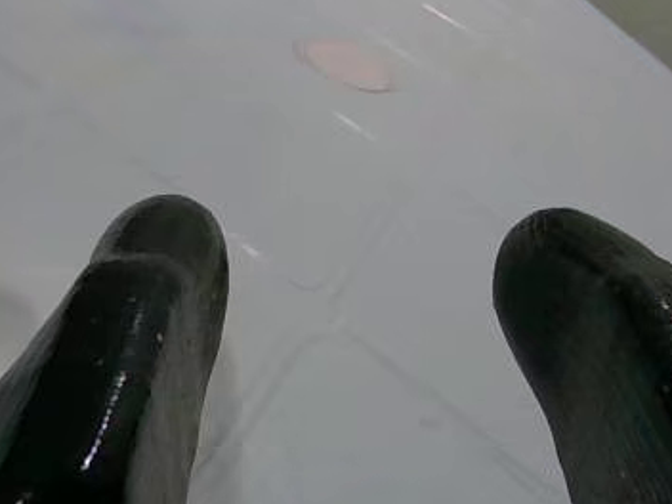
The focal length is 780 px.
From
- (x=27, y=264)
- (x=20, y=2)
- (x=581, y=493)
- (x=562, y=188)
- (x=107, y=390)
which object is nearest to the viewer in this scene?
(x=107, y=390)

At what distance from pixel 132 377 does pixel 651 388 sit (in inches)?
1.76

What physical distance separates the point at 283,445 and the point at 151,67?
0.538ft

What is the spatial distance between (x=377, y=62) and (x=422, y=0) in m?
0.148

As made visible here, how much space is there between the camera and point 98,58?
10.68 inches

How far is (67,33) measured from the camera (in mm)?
276

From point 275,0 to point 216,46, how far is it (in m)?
0.083

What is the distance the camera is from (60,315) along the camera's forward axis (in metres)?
0.070

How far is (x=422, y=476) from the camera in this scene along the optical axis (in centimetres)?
18.3

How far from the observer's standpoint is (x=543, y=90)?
0.444m

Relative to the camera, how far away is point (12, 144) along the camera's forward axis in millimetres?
214

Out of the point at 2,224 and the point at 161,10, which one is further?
the point at 161,10

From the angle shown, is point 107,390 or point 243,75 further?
point 243,75

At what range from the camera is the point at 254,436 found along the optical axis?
0.172 metres

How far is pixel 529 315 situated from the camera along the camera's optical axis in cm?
9.9

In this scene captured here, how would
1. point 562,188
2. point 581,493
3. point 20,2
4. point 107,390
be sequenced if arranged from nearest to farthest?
point 107,390 → point 581,493 → point 20,2 → point 562,188

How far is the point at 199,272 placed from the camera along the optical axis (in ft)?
0.288

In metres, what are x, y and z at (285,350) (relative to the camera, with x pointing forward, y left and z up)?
(0.196, 0.013, -0.024)

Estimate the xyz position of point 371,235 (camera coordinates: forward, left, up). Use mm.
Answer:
(251, -11, 6)

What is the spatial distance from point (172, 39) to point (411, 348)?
0.552 ft

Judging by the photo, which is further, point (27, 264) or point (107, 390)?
point (27, 264)

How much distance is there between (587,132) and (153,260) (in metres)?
0.375

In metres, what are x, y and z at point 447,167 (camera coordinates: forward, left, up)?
(0.313, -0.045, 0.035)
